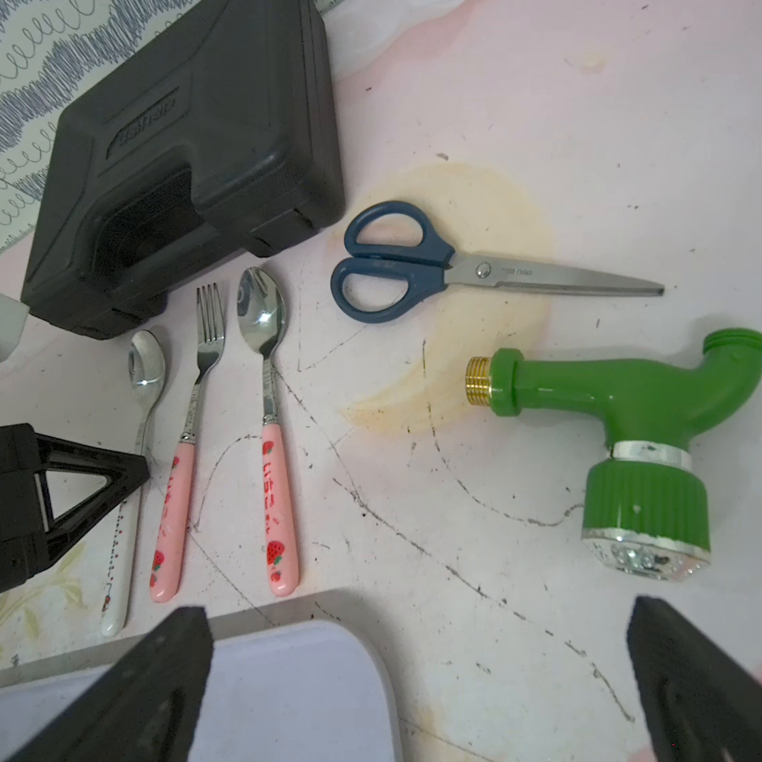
Measured along the approach axis, the fingertips are short of the green hose nozzle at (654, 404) by 3.0 in.
From the end effector fingertips to the spoon at (263, 318) it is 8.6 in.
For the fingers to line up with the green hose nozzle, the hand should shift 3.3 in right.
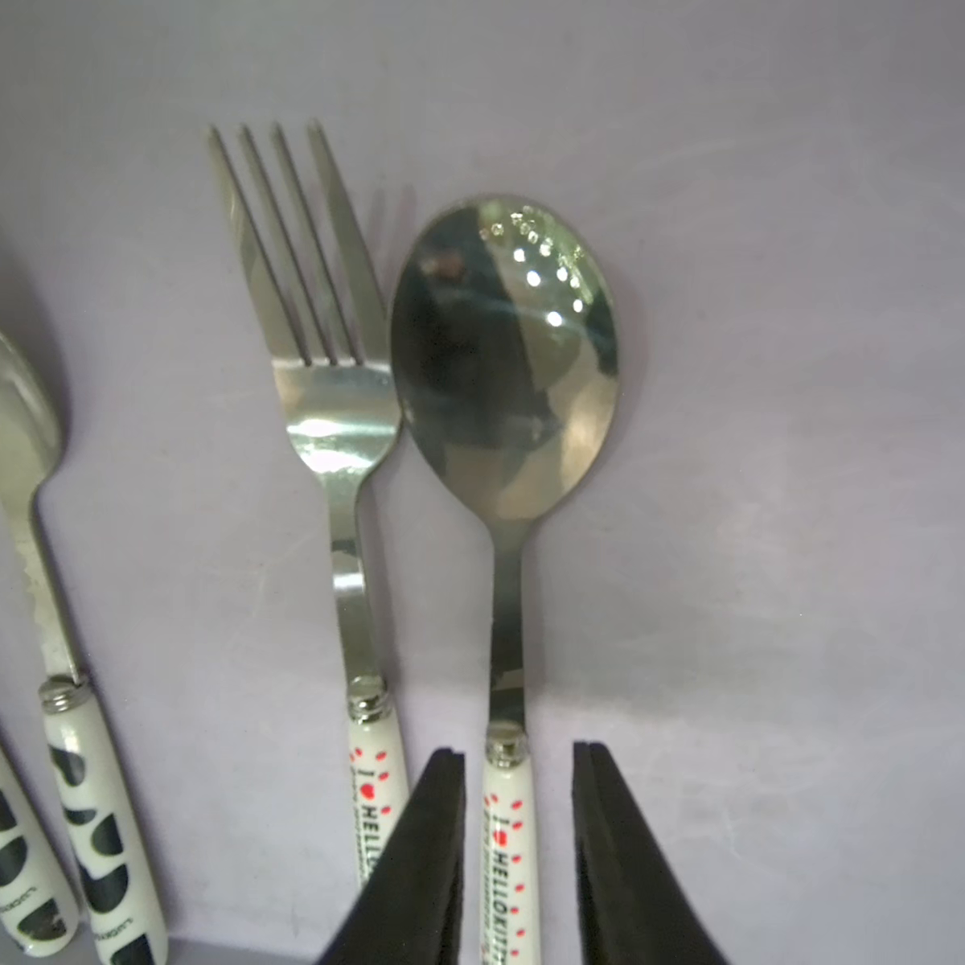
Measured along the approach axis, the fingertips are short of the spoon at (505, 316) by 1.0 in.
From the end effector fingertips to the fork at (328, 356) it is 3.1 in.
For the fingers to line up with the spoon at (505, 316), the hand should shift 0.1 in left.
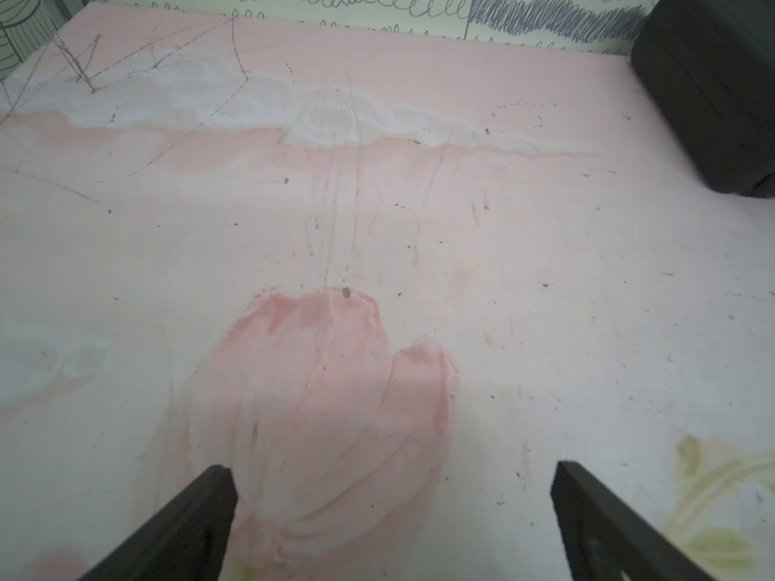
Measured along the approach axis, the fingertips are short of the black tool case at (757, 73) by 7.3 in.
For the fingers to line up with the black tool case, the hand should shift 9.0 in right.
